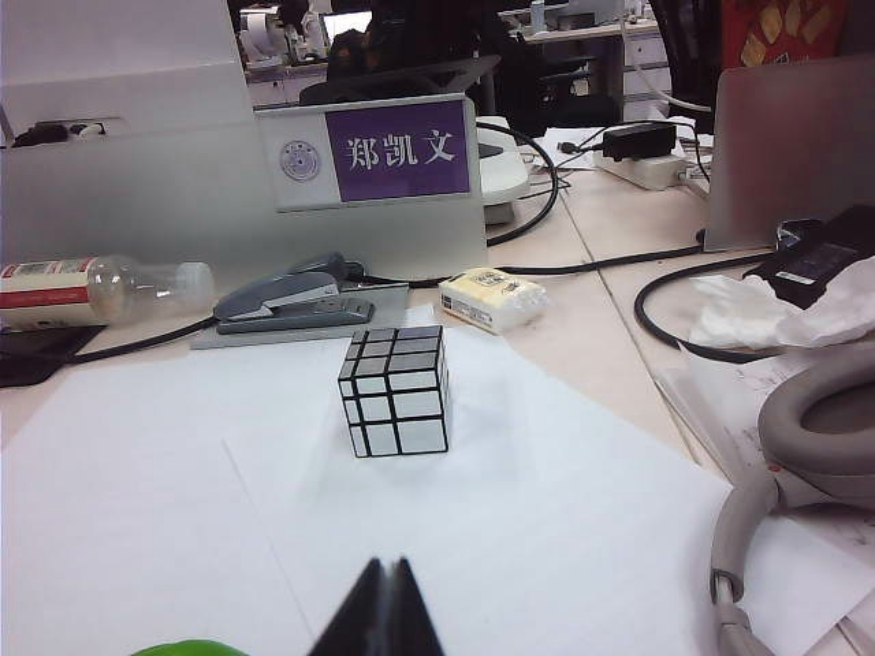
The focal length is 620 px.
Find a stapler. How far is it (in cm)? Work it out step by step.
Pixel: (298, 297)
Edge pixels: (290, 269), (295, 328)
Span in pixels = √((295 − 290)² + (328 − 269)²) = 59 px
True span ≈ 5.1 cm
Distance = focal length × true span ÷ span in pixels = 620 × 5.1 ÷ 59 = 53.6 cm
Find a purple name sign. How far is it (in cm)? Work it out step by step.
Pixel: (399, 151)
Edge pixels: (333, 156), (466, 146)
Span in pixels = √((466 − 333)² + (156 − 146)²) = 133 px
True span ≈ 12.0 cm
Distance = focal length × true span ÷ span in pixels = 620 × 12.0 ÷ 133 = 55.9 cm
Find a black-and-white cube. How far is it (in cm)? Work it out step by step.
Pixel: (393, 381)
Edge pixels: (390, 330), (398, 454)
Span in pixels = √((398 − 390)² + (454 − 330)²) = 124 px
True span ≈ 7.6 cm
Distance = focal length × true span ÷ span in pixels = 620 × 7.6 ÷ 124 = 38.0 cm
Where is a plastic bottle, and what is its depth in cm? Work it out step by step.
Pixel: (89, 290)
Edge pixels: (103, 257), (108, 323)
Span in pixels = √((108 − 103)² + (323 − 257)²) = 66 px
True span ≈ 6.1 cm
Distance = focal length × true span ÷ span in pixels = 620 × 6.1 ÷ 66 = 57.3 cm
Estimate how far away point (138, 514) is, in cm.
35.6
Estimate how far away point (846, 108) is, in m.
0.536
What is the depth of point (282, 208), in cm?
58.3
